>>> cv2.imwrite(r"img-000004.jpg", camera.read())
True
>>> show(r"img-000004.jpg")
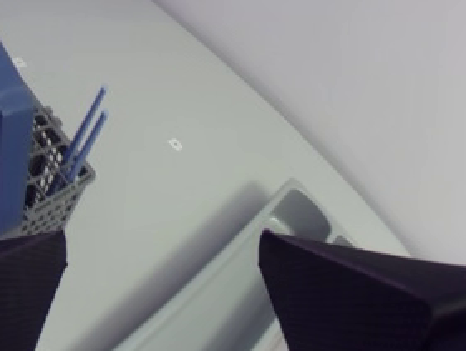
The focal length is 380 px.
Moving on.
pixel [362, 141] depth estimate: 64.5 cm.
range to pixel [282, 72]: 66.1 cm.
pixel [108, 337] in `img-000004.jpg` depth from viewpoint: 29.0 cm.
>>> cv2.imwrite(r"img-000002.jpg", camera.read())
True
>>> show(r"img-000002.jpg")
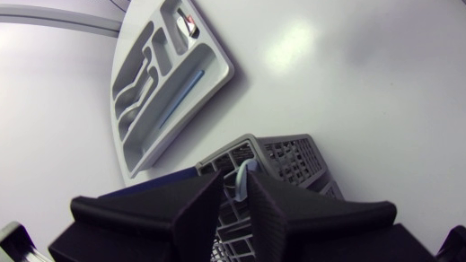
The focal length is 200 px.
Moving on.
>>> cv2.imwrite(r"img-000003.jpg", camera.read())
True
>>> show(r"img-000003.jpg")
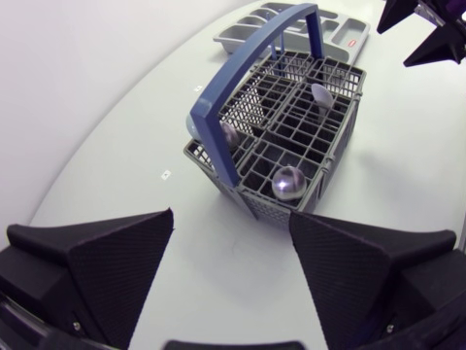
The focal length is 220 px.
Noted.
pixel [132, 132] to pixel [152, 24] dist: 38.1 cm.
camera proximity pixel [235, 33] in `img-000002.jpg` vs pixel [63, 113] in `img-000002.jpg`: Pixel [235, 33] in `img-000002.jpg`.
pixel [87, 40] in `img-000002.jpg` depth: 82.2 cm.
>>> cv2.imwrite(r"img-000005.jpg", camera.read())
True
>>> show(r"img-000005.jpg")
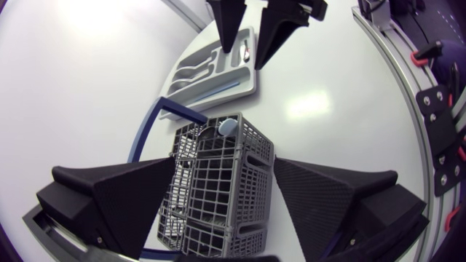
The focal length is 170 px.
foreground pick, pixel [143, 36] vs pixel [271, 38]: Pixel [271, 38].
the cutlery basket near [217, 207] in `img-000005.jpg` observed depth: 18.1 cm.
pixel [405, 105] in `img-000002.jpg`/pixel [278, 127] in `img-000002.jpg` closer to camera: Pixel [405, 105] in `img-000002.jpg`.
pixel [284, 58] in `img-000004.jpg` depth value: 64.9 cm.
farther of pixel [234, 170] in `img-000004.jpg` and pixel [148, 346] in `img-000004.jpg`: Pixel [234, 170] in `img-000004.jpg`.
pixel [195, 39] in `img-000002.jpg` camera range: 34.1 cm.
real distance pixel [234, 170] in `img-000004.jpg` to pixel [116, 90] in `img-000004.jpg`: 19.3 cm.
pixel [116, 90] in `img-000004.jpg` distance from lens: 48.2 cm.
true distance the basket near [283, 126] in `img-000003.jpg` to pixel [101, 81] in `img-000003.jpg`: 58.2 cm.
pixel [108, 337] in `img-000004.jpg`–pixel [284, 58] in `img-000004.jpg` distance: 53.5 cm.
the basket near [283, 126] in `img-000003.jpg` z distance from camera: 22.7 cm.
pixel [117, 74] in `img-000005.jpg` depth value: 64.3 cm.
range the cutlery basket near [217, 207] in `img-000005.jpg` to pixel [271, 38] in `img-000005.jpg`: 19.8 cm.
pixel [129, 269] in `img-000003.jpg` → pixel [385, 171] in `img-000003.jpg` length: 34.6 cm.
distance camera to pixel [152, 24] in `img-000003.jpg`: 55.2 cm.
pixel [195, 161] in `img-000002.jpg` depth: 35.6 cm.
